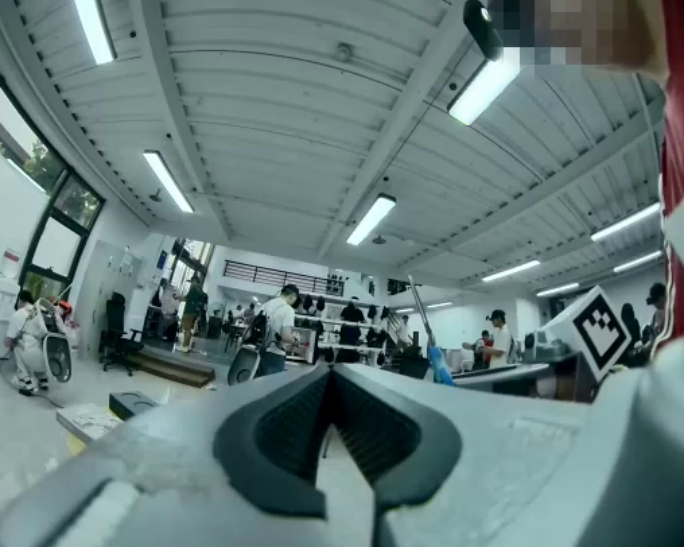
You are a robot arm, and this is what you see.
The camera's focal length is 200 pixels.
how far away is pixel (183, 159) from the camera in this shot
About 1.60 m.
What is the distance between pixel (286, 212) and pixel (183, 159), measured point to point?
About 1.57 m.
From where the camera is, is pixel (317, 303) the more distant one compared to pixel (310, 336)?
Yes.
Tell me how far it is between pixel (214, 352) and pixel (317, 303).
About 2.84 m.
